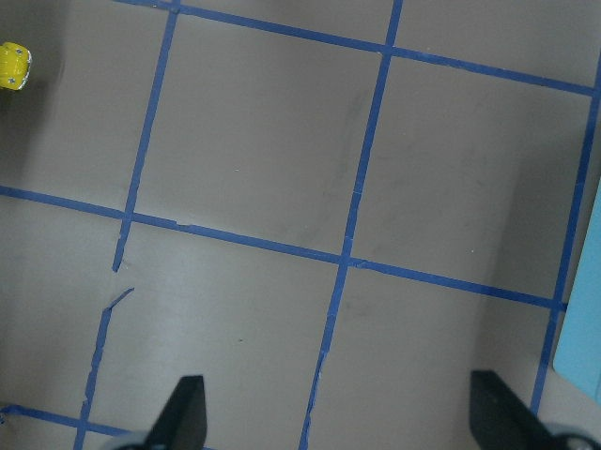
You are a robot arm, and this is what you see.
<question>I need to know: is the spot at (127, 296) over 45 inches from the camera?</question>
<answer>nope</answer>
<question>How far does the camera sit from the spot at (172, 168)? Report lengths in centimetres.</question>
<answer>Roughly 49.0 centimetres.</answer>
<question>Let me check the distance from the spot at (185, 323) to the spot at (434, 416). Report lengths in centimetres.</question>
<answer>About 29.5 centimetres apart.</answer>
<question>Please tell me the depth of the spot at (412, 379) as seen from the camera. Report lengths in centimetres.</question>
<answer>Somewhere near 48.4 centimetres.</answer>
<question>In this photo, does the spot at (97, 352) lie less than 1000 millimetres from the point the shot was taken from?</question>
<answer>yep</answer>
